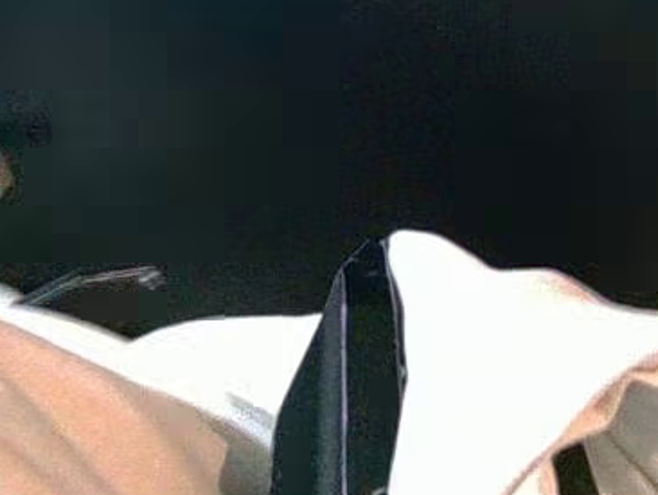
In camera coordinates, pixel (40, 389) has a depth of 8.3cm.
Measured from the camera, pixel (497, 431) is 6.7cm away.
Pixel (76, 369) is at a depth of 8.7cm.
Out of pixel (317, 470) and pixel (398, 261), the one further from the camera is pixel (398, 261).
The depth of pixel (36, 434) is 7.6cm.
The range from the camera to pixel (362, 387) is 7.3cm.
